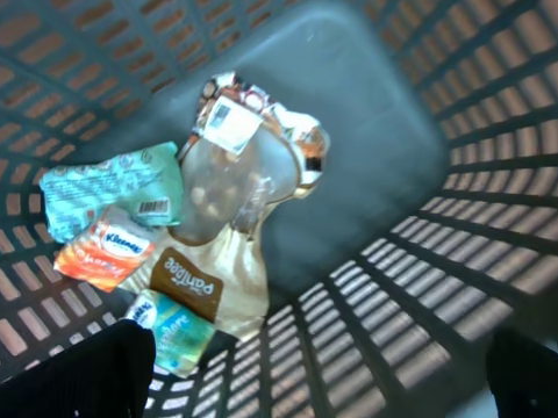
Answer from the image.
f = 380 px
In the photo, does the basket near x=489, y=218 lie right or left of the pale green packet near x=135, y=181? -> Right
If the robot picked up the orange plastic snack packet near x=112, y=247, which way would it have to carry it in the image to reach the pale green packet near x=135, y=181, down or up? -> Up
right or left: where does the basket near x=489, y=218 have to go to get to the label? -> Left
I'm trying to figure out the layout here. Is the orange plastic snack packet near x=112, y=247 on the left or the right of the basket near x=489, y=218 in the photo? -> Left
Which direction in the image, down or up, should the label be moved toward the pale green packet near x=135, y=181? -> Up
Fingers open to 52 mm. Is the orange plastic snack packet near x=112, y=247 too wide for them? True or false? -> True
